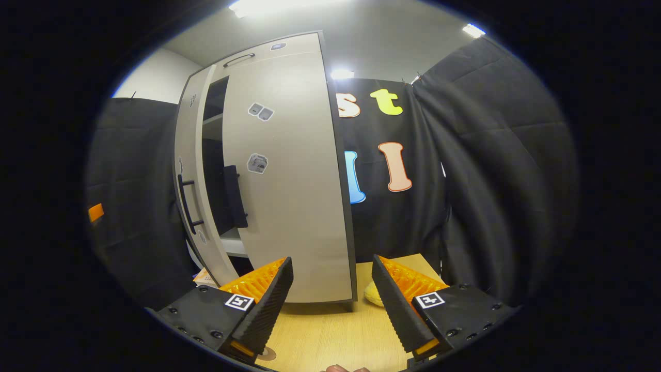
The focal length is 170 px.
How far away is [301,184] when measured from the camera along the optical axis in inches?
12.57

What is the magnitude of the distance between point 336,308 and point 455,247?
2.500 feet

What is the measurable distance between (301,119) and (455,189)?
879mm

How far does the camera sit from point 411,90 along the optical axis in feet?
3.023

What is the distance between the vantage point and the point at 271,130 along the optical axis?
29.2cm

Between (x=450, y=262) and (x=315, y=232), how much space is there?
934 mm

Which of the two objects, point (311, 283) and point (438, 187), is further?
point (438, 187)

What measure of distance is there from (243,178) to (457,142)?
95.2 cm

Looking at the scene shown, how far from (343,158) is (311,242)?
214mm

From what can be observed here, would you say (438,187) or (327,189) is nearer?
(327,189)

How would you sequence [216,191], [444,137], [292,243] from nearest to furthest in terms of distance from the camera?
[292,243] → [216,191] → [444,137]

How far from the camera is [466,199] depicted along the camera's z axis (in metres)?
0.634

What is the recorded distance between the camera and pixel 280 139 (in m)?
0.298

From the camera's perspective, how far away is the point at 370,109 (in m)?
0.883

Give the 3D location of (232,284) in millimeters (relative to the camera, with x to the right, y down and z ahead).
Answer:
(-69, 74, 81)

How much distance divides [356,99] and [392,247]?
3.449 feet

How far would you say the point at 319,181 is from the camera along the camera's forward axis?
0.325 metres

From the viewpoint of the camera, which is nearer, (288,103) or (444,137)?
(288,103)

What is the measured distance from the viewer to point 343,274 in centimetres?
37.0

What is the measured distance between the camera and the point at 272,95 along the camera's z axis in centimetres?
27.9

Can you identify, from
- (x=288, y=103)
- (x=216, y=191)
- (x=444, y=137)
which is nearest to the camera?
(x=288, y=103)

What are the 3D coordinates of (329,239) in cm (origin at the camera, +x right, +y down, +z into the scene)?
(-0.4, 12.5, 34.8)

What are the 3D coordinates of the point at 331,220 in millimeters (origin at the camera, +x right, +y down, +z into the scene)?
(-1, 73, 341)
